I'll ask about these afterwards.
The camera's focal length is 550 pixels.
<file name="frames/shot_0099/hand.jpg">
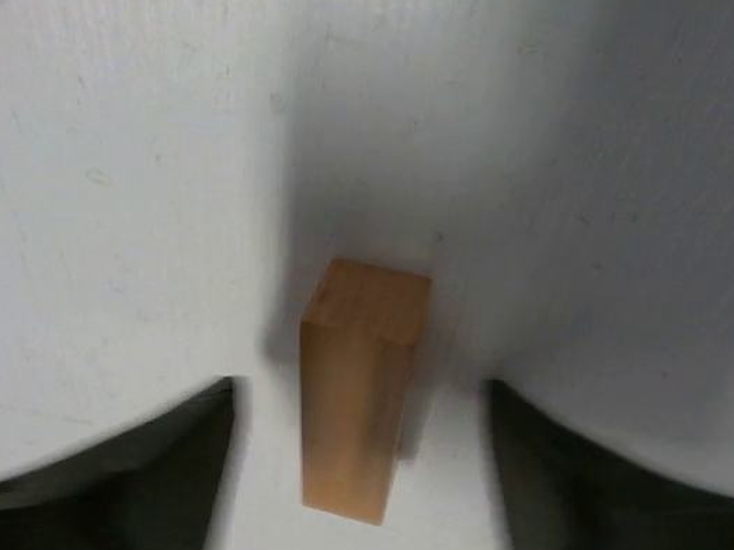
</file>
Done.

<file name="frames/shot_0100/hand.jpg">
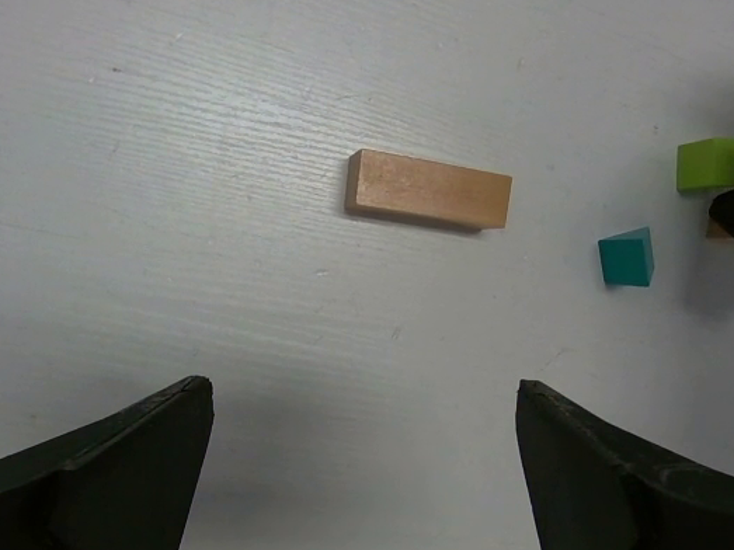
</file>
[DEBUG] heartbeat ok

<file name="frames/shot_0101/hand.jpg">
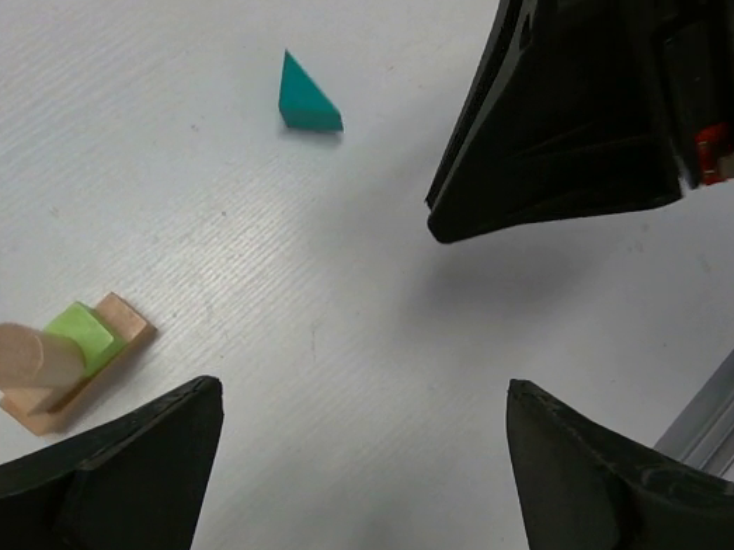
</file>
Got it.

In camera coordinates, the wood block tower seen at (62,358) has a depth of 8.7 inches.
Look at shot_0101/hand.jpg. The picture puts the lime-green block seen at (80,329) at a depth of 9.8 inches.
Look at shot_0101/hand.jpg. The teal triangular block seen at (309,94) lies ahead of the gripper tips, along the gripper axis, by 8.6 inches.
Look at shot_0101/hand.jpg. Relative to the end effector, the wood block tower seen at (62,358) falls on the left.
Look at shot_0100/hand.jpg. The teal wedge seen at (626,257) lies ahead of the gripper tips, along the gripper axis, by 5.3 inches.
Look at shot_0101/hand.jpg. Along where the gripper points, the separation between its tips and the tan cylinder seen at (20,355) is 1.4 inches.
